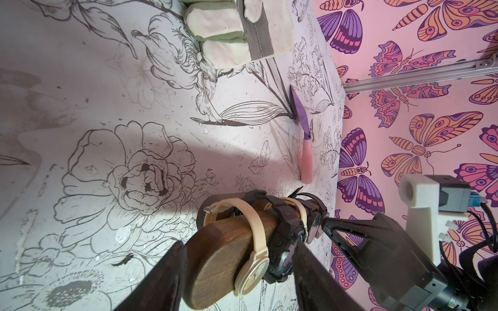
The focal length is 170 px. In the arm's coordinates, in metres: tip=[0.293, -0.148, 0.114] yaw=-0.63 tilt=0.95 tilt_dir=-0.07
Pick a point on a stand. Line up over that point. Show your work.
Stand: pixel (223, 256)
Going straight down, the gripper lands at: (213, 237)
Gap right in the image ≈ 0.005 m
Gap up in the image ≈ -0.011 m
Image right, in the arm's axes = (cos(yaw), sin(yaw)) = (cos(-0.63), sin(-0.63)) = (0.808, -0.589)
Image up, in the arm's axes = (-sin(yaw), cos(yaw)) = (0.589, 0.808)
Move = gap right × image right + gap up × image up = 0.005 × (0.808, -0.589) + (-0.011) × (0.589, 0.808) = (-0.002, -0.012) m
Goal = tip + move = (0.293, -0.148) + (-0.002, -0.012) = (0.291, -0.160) m
Distance to move = √((-0.002)² + (-0.012)²) = 0.012 m
Lined up before moving (within 0.02 m)? 0.012 < 0.02, so yes
